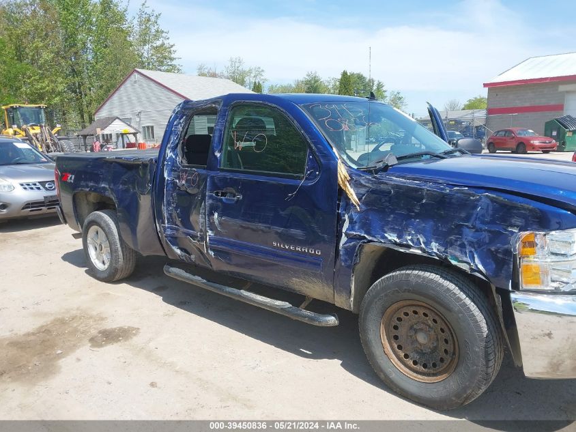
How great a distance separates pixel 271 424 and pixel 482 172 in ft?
6.55

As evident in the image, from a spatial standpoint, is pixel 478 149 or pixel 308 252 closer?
pixel 308 252

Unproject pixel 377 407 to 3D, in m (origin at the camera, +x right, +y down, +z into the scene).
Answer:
(0.56, 1.22, 3.00)

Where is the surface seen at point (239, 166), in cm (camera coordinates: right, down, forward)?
(-39, -40, 380)

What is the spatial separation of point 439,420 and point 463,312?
28.5 inches

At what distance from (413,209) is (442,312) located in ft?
2.04

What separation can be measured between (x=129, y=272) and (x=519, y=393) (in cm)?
401

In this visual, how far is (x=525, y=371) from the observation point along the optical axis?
252 centimetres

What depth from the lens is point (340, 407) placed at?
302cm

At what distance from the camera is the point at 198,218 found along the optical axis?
403cm

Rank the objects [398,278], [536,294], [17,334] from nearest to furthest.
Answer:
[536,294], [398,278], [17,334]

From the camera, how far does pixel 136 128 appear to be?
128 feet

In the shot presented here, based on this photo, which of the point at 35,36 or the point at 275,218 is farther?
the point at 35,36

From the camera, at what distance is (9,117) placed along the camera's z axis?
27.9 metres

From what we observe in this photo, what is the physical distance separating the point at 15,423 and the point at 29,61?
48695mm

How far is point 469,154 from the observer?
392 centimetres

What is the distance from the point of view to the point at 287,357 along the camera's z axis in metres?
3.68

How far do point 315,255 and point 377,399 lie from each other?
1.02 metres

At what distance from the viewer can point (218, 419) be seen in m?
2.95

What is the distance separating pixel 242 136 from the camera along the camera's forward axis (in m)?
3.84

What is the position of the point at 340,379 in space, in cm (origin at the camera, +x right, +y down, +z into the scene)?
(38, 116, 336)

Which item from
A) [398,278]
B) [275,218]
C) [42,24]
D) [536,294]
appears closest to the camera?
[536,294]
